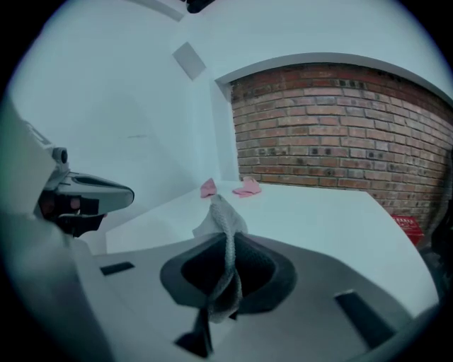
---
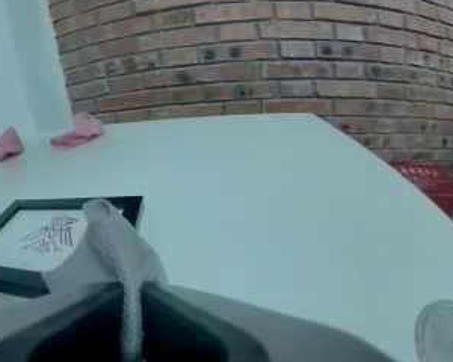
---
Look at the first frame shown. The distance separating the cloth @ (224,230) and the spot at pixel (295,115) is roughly 0.697 metres.
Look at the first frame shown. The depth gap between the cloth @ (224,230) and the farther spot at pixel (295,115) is 0.398 metres.
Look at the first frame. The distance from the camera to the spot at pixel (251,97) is 0.587 metres.
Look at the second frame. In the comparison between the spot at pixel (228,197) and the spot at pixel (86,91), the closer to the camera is the spot at pixel (228,197).
